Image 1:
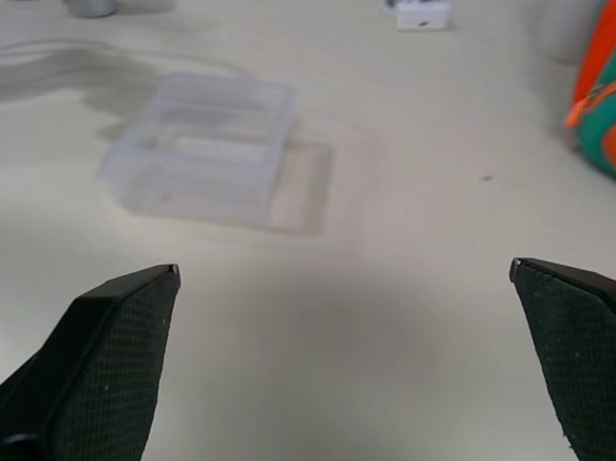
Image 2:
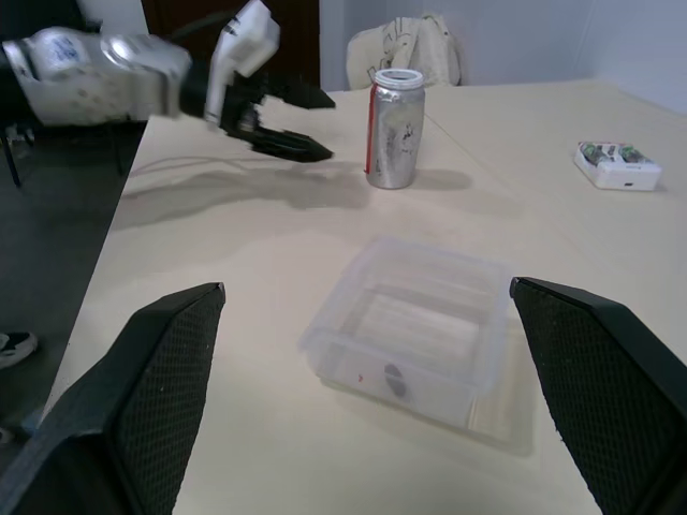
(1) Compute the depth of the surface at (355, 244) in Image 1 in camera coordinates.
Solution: ~0.282 m
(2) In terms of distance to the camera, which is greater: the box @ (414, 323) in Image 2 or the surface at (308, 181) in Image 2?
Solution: the surface at (308, 181) in Image 2
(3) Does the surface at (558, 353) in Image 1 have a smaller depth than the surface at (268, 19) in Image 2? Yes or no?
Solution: yes
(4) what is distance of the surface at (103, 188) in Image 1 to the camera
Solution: ~0.303 m
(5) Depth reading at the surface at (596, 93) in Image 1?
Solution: ~0.346 m
